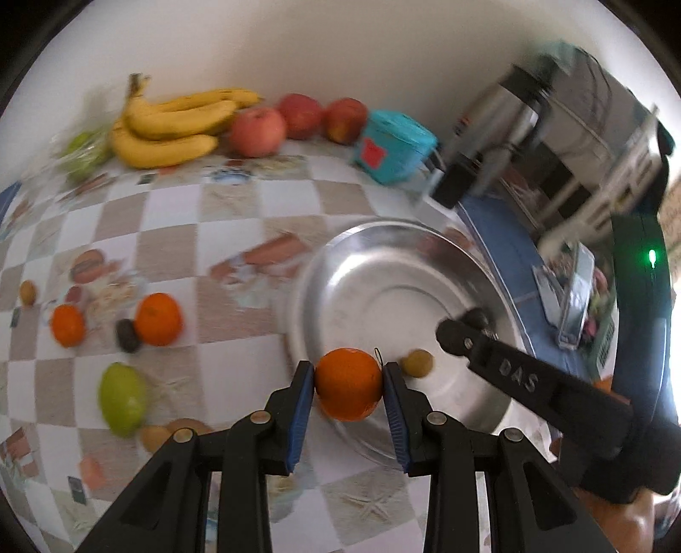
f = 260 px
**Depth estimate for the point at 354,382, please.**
11.0 centimeters

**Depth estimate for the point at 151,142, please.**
21.6 centimeters

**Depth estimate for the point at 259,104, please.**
32.8 centimeters

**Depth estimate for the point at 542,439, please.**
22.5 centimeters

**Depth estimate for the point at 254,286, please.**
21.4 centimeters

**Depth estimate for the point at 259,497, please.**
4.5 centimeters

